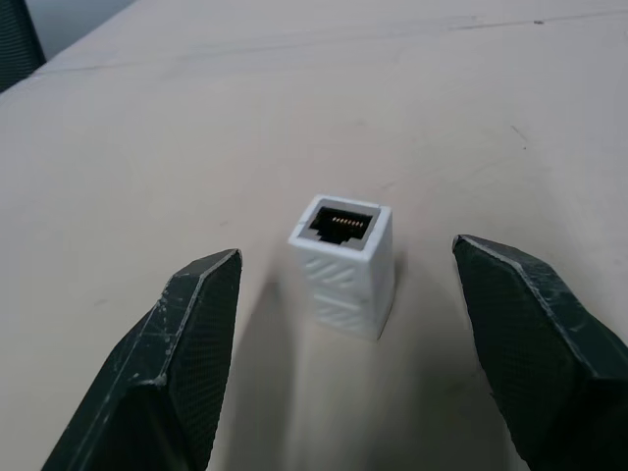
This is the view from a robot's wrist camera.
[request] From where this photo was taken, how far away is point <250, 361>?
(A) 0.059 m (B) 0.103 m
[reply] (B)
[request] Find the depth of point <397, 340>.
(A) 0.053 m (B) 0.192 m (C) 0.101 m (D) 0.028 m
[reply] (C)
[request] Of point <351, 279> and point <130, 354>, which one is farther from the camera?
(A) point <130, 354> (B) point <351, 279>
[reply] (B)
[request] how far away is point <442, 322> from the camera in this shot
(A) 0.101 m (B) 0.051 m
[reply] (A)
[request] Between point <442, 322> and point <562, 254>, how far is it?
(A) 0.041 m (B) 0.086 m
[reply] (A)
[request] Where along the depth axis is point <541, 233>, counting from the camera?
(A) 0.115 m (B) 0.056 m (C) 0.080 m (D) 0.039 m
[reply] (A)
